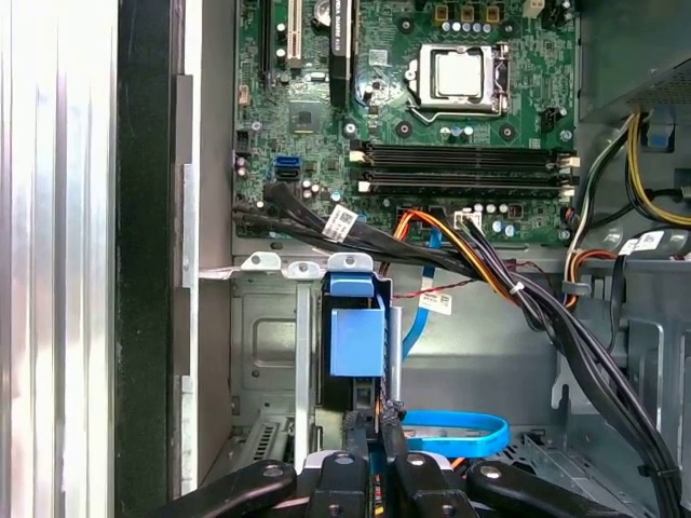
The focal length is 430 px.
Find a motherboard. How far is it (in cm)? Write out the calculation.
Pixel: (384, 107)
Endpoints: (235, 122), (573, 122)
Apparent size = 573 − 235 = 338 px
Physical size ≈ 24.3 cm
Distance = focal length × physical size ÷ apparent size = 430 × 24.3 ÷ 338 = 30.9 cm
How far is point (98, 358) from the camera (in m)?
0.321
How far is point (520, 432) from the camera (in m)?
0.326
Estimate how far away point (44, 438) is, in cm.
32.1
